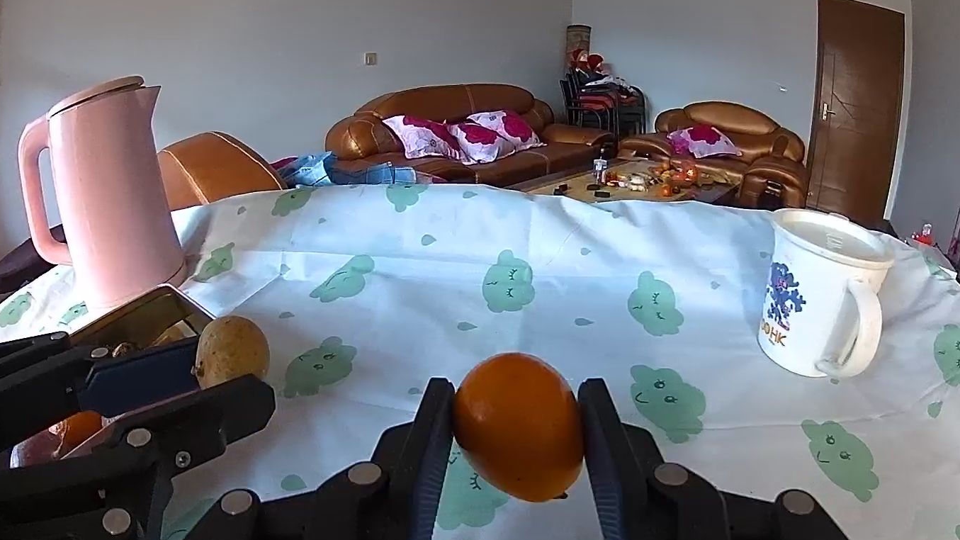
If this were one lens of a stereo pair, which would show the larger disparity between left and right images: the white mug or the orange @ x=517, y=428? The orange
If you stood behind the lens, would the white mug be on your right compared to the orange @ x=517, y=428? Yes
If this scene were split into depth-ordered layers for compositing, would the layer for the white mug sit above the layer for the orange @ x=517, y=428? No
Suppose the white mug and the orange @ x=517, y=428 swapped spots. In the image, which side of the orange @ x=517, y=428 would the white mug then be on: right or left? Left
